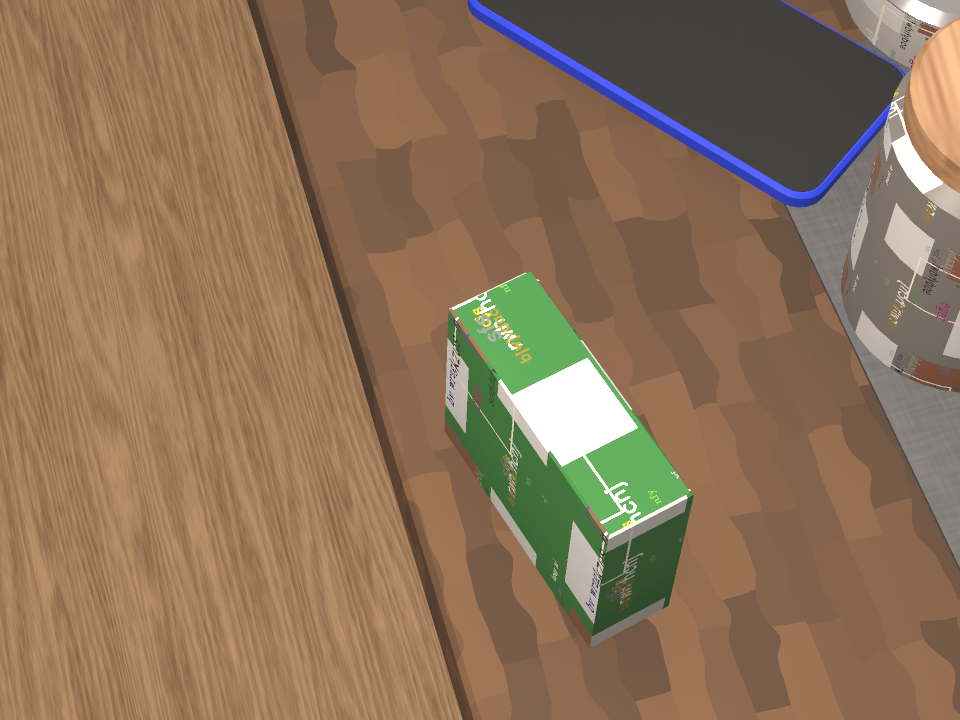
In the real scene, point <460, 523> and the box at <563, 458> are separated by 8.3 cm, point to point.
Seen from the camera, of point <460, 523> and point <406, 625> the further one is point <406, 625>.
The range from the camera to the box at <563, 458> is 65.6 cm.
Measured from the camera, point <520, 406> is 66.5 cm away.
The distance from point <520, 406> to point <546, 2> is 22.7 cm.
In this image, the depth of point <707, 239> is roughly 79.3 cm.
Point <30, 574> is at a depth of 149.1 cm.
